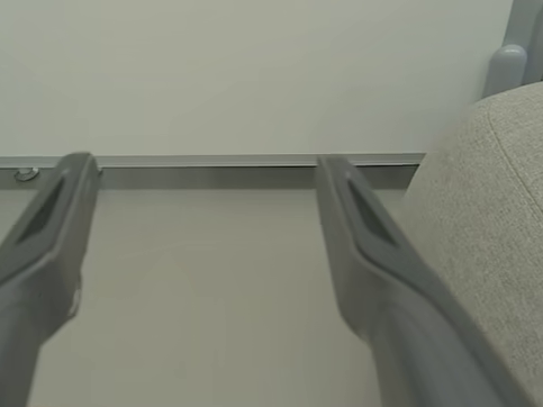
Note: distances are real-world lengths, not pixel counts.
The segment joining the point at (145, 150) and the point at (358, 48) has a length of 317 millimetres.
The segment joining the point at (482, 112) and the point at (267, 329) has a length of 354 millimetres.
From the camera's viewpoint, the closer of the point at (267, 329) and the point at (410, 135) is the point at (267, 329).
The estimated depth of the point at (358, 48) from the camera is 671 millimetres.
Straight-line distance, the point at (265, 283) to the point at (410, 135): 275 millimetres.
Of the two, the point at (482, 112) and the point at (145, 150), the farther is the point at (145, 150).
